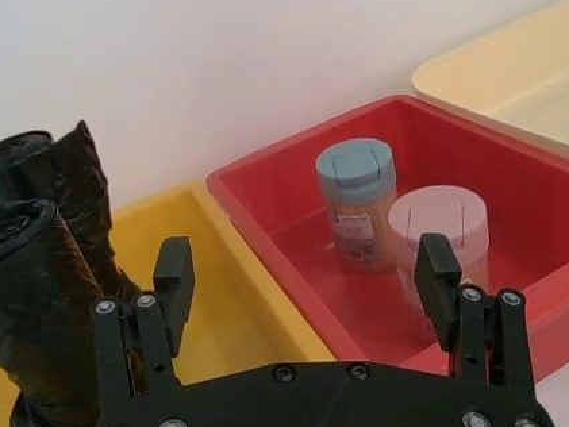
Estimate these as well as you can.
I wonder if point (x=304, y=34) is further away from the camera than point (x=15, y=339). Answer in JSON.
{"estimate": true}
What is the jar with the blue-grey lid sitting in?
The jar with the blue-grey lid is in the red bin.
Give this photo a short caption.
Gripper above colourful storage bins
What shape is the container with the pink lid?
A short cylinder
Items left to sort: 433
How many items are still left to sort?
There are 433 items left to sort.
